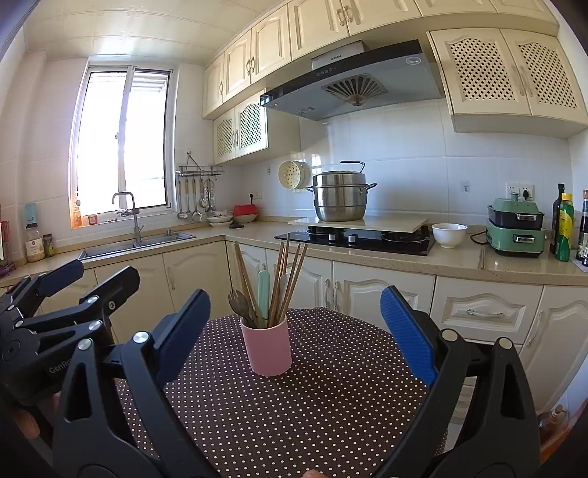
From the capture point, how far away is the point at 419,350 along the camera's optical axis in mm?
68

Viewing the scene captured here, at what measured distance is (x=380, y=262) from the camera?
2.402 feet

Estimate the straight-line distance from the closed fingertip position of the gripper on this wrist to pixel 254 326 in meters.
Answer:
0.292

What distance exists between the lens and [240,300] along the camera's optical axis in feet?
1.250

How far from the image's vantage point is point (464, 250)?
67.0cm

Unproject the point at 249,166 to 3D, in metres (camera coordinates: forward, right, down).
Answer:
(2.072, -0.438, -0.570)

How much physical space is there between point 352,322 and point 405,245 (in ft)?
1.609

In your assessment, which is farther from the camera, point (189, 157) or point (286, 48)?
point (189, 157)

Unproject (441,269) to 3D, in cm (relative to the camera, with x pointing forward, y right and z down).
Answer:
(58.3, 44.7, 13.1)

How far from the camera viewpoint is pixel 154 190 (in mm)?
1632

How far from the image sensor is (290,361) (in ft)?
1.199

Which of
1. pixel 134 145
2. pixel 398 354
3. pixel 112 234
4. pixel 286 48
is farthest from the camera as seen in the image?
pixel 134 145

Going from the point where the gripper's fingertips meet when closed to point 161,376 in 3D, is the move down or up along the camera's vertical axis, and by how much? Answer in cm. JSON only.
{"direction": "down", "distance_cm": 1.7}

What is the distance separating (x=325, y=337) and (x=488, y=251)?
681 mm

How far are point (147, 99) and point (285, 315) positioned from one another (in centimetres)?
211.6

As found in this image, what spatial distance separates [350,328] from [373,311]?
13.70 inches

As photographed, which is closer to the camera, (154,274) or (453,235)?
(453,235)

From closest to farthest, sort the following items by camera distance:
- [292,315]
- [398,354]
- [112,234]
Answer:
[398,354]
[292,315]
[112,234]

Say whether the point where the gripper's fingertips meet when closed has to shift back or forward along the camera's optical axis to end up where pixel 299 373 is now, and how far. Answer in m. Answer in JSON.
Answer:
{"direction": "forward", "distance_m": 0.217}

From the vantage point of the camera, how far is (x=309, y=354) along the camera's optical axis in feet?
1.306

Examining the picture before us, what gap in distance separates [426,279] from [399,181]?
72.0cm

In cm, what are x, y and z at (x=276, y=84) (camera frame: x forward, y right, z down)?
(129.3, -12.4, -94.3)

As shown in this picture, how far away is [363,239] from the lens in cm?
101.1

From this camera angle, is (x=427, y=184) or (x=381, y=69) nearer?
(x=381, y=69)

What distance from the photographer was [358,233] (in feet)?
3.407

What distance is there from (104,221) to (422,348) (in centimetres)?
192.0

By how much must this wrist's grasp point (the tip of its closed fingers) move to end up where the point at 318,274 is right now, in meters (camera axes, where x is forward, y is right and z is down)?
(0.807, 0.096, 0.165)
